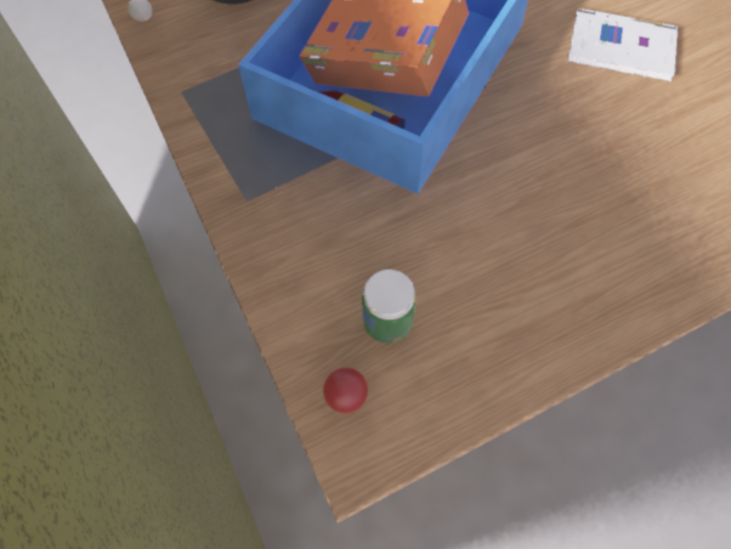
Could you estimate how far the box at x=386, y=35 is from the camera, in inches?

36.2

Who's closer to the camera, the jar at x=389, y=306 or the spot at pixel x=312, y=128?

jar at x=389, y=306

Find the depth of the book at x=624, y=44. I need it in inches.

43.1

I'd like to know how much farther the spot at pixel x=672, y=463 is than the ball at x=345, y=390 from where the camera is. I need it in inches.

36.7

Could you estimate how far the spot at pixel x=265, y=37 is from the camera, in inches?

37.9

